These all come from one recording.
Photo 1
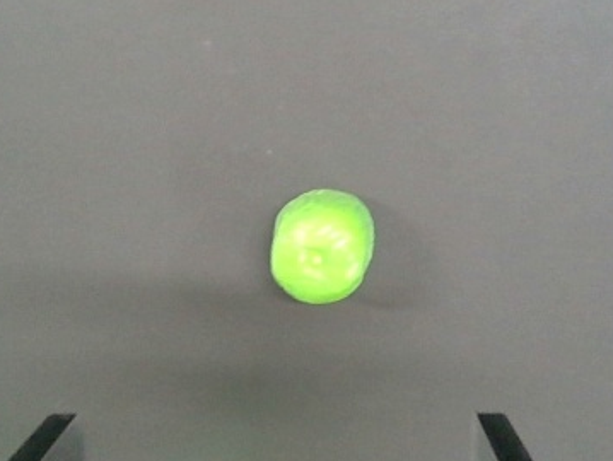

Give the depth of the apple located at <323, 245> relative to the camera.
The apple located at <323, 245> sits about 0.412m away.
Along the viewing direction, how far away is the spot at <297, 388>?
0.511m, roughly.
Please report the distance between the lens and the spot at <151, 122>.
Around 0.473m.
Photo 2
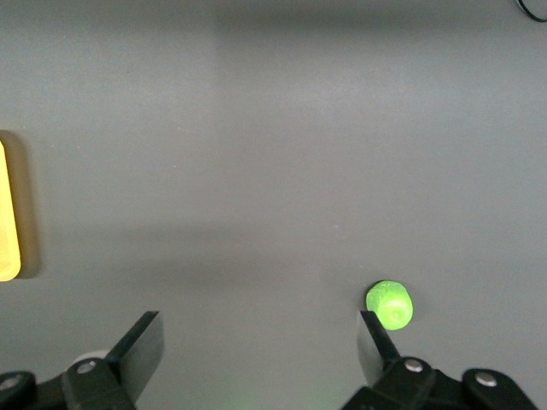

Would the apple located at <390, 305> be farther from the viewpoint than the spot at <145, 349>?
Yes
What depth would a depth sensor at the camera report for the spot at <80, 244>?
Approximately 0.585m.
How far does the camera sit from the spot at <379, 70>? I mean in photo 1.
That's 0.449m.
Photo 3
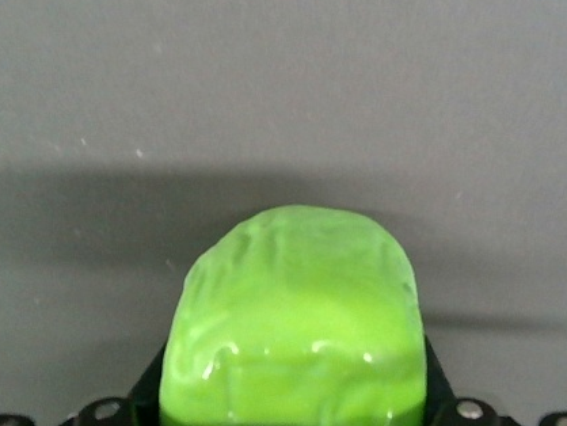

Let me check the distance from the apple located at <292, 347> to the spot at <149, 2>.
Around 0.105m, point to point.
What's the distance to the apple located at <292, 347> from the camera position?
0.110m.
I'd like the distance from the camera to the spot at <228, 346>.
That's 0.112m.
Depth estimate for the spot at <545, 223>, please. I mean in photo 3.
The camera is 0.167m from the spot at <545, 223>.
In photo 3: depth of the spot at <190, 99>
0.159m, roughly.
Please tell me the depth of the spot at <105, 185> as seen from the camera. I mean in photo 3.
The spot at <105, 185> sits about 0.168m away.
